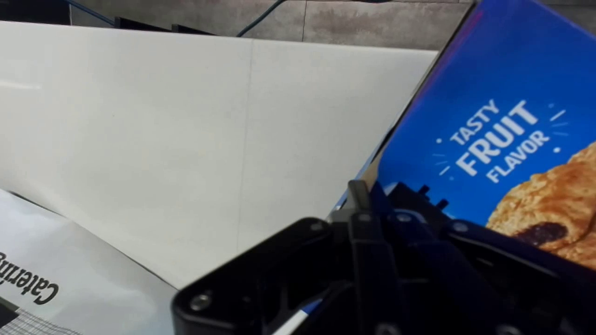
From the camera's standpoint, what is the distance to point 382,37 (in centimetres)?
105.4

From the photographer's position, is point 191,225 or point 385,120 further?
point 191,225

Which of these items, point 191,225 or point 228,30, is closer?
point 191,225

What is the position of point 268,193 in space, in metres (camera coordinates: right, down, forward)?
(-0.026, 0.021, 0.281)

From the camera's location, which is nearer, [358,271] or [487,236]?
[358,271]

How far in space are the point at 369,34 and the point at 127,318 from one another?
1018mm

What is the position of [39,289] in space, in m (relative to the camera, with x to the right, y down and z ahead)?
(-0.261, 0.121, 0.342)

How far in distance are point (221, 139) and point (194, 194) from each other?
0.206 ft

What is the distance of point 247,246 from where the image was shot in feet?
0.985

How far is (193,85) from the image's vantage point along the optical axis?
29.6 centimetres

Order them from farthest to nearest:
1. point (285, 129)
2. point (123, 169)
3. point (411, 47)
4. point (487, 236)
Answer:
1. point (411, 47)
2. point (123, 169)
3. point (285, 129)
4. point (487, 236)

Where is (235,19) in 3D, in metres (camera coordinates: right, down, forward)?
(-0.243, -0.556, 1.275)

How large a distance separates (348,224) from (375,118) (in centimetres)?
12.7

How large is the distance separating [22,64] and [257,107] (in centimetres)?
31.9

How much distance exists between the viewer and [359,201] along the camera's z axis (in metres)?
0.144

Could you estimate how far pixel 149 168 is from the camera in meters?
0.335

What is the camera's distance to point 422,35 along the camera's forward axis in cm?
100.6

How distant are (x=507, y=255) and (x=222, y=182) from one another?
0.775 ft

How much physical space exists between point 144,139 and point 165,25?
1297 millimetres

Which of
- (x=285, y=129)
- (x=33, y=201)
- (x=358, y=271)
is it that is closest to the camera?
(x=358, y=271)

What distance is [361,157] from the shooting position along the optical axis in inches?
9.58

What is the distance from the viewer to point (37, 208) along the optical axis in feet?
1.367

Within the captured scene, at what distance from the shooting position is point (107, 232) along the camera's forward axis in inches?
14.97
